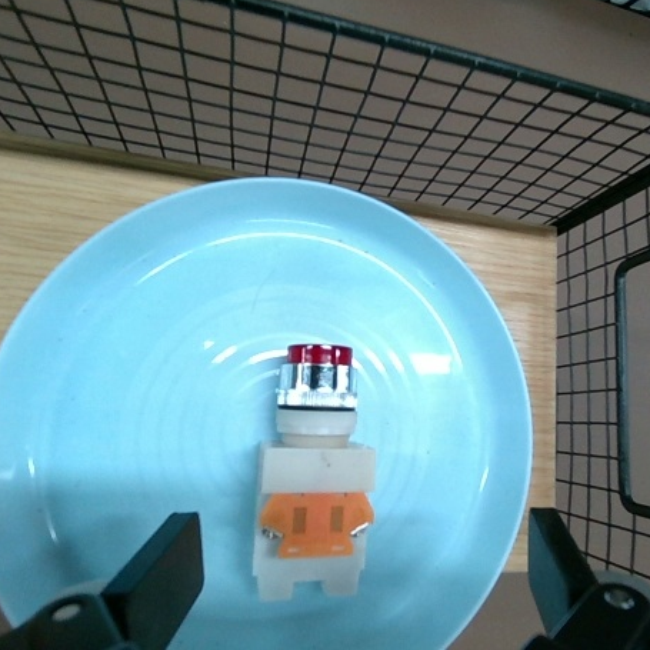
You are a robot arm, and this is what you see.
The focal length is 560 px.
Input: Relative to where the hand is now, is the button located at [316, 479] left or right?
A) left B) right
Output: A
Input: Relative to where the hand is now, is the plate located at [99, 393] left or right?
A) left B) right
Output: A
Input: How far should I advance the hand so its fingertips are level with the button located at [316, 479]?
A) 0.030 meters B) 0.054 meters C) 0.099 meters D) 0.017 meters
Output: A
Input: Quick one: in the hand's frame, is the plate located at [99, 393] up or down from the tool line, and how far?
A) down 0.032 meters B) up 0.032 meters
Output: B
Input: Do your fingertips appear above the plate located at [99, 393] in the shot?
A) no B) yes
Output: A
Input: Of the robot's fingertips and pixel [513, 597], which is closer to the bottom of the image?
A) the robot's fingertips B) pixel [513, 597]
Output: B
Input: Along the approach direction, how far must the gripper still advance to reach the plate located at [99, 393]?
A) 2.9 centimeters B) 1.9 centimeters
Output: A
